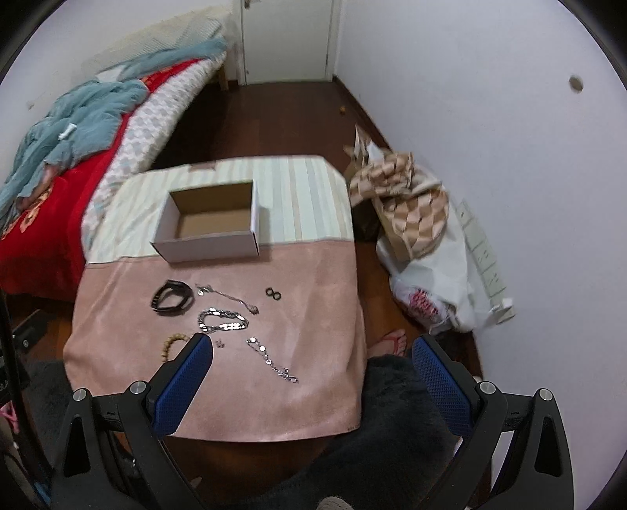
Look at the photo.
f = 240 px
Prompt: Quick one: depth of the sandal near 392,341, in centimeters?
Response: About 74.6 centimeters.

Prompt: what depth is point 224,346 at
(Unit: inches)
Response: About 13.3 inches.

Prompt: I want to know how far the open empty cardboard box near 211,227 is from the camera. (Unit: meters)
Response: About 0.439 meters.

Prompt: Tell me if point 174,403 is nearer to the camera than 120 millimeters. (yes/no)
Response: Yes.

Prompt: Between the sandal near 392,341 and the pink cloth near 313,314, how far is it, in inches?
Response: About 19.2 inches.

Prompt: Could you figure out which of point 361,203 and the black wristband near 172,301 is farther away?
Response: Point 361,203.

